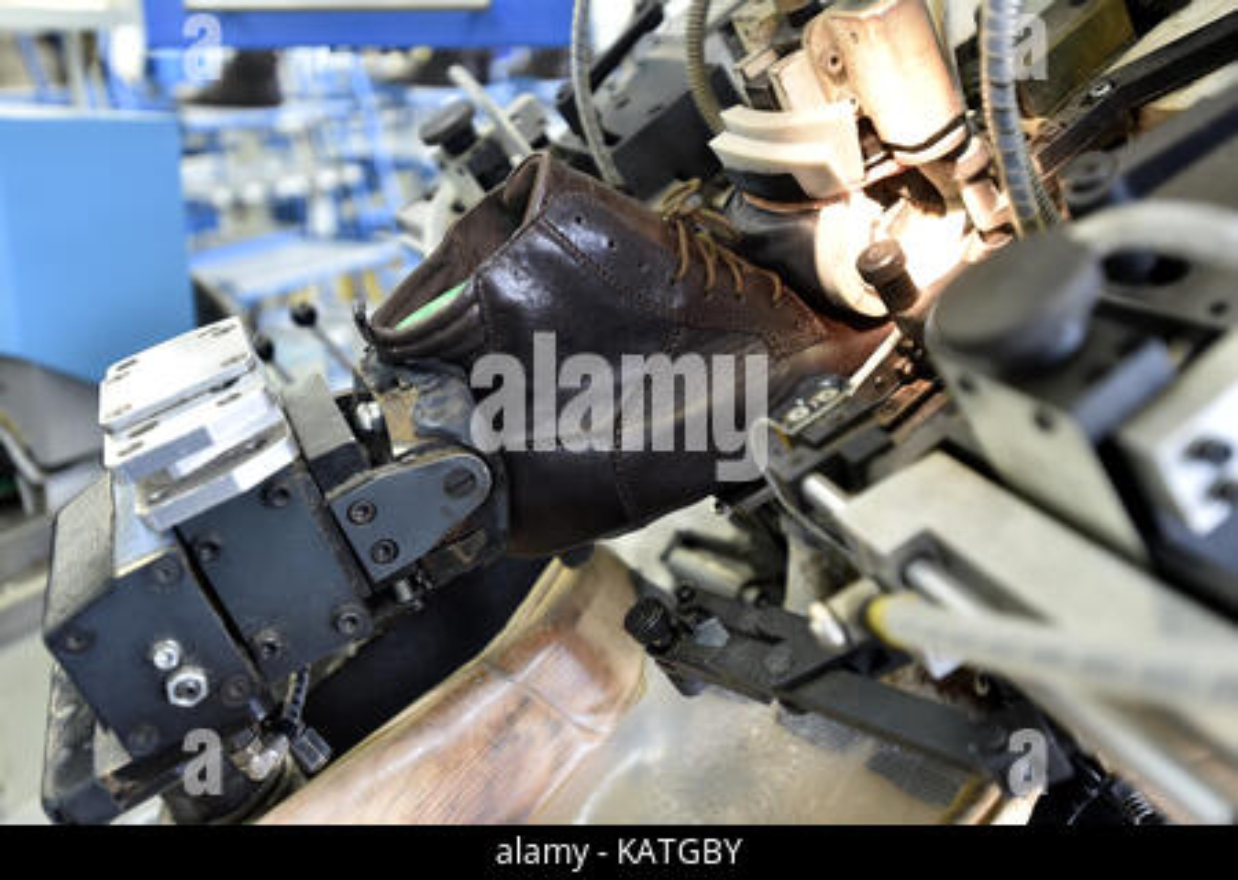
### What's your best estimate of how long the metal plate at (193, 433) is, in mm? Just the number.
84

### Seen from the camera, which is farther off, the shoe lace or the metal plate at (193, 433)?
shoe lace

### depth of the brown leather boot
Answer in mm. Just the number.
787

